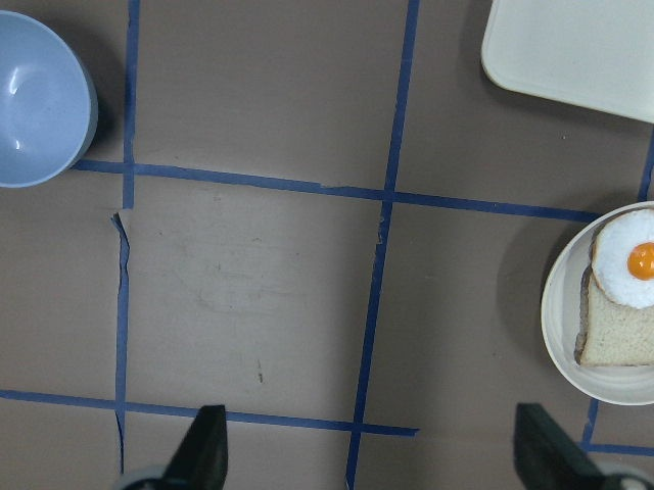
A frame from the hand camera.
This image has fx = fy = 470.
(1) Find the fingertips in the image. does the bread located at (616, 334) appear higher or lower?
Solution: higher
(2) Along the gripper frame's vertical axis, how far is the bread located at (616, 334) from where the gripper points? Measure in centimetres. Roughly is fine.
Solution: down: 6 cm
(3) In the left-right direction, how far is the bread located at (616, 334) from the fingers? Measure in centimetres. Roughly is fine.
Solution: right: 26 cm
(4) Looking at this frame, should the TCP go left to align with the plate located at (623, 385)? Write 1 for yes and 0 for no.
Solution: 0
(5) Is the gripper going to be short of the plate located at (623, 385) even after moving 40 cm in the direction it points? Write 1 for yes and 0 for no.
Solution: 0
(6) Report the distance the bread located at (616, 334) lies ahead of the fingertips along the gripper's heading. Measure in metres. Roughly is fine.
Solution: 0.29 m
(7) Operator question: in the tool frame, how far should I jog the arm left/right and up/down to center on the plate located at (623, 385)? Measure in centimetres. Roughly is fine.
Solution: right: 28 cm and down: 11 cm
